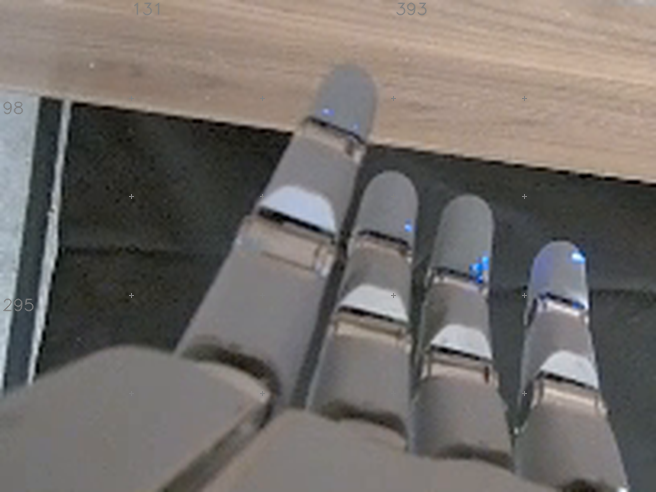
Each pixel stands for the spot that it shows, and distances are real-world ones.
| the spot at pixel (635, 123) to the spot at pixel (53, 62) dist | 44.4 centimeters |
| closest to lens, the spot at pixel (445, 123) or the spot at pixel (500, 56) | the spot at pixel (500, 56) |
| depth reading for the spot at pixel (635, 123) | 46.6 centimeters |
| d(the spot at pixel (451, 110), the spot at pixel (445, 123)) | 2.6 centimeters |
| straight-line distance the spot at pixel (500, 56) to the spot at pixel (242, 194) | 31.9 centimeters |
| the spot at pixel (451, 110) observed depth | 52.8 centimeters |
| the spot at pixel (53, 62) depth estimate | 64.6 centimeters |
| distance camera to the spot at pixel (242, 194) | 69.8 centimeters |
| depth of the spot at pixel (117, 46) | 58.2 centimeters |
